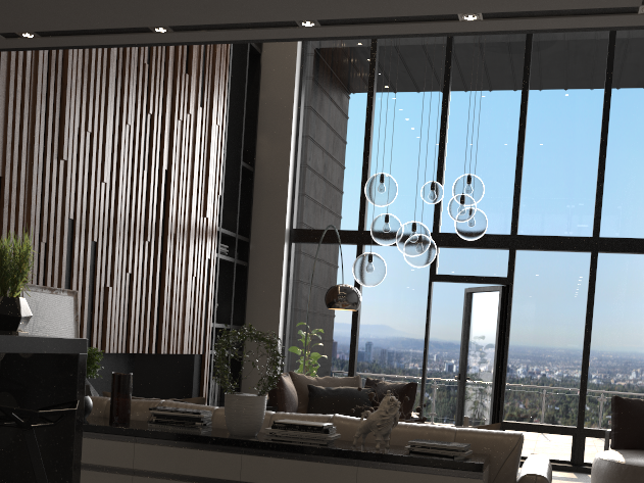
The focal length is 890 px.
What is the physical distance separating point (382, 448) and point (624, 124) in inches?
268

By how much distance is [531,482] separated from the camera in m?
4.27

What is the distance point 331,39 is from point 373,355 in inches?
247

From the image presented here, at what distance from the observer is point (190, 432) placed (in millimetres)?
4370

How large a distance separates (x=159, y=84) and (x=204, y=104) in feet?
3.22

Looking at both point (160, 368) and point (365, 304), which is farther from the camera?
point (365, 304)

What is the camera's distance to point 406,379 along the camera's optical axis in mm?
10207

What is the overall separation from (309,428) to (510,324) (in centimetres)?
614

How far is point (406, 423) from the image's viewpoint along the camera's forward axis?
4.52 meters

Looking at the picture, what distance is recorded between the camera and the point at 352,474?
4068 millimetres

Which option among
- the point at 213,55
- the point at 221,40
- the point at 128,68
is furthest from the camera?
the point at 213,55

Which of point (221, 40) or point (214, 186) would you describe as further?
point (214, 186)

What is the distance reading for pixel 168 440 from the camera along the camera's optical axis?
432cm

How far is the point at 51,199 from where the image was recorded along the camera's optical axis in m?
6.18

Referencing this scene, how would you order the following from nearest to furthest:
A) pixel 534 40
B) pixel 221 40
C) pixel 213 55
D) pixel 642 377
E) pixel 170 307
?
pixel 221 40 → pixel 170 307 → pixel 213 55 → pixel 642 377 → pixel 534 40

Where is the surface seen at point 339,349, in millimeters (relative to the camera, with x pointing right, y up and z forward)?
(206, -1267, 10452)

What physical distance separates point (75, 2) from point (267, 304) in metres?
6.52

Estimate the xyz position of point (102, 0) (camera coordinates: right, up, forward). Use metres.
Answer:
(-0.98, 1.06, 4.18)

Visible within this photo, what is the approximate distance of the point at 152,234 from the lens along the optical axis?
7.68m

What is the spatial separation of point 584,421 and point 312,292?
340 cm

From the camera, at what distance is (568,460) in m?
9.62

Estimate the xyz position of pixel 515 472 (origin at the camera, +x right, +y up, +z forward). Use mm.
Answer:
(951, -1121, 4282)
